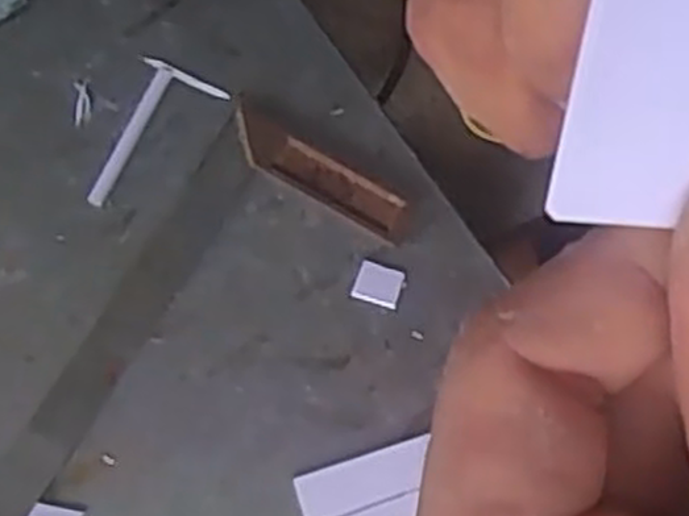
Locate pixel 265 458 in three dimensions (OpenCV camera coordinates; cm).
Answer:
(-4.0, 10.1, 52.7)

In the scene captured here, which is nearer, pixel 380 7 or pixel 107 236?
pixel 107 236

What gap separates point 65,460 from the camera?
52.7 centimetres

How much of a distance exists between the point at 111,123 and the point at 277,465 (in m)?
0.20

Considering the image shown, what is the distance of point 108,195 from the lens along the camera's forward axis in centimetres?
55.6

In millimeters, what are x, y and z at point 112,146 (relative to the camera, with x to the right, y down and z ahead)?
(-125, -60, 559)

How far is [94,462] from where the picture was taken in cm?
52.6

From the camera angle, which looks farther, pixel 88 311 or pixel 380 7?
pixel 380 7

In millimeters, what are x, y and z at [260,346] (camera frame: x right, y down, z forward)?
(-44, 46, 539)

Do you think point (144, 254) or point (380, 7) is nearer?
point (144, 254)

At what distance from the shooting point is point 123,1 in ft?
1.91

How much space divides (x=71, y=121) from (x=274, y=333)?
6.39 inches

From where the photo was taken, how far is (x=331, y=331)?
0.54 m

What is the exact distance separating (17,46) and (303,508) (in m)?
0.30

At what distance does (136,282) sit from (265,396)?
92mm

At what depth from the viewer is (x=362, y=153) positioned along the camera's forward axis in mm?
559

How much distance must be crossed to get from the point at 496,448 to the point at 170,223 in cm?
44.4

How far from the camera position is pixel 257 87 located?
56.7 centimetres

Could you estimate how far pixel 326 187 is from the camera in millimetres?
551

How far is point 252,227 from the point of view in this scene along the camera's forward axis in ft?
1.81

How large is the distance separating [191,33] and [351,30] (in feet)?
2.73
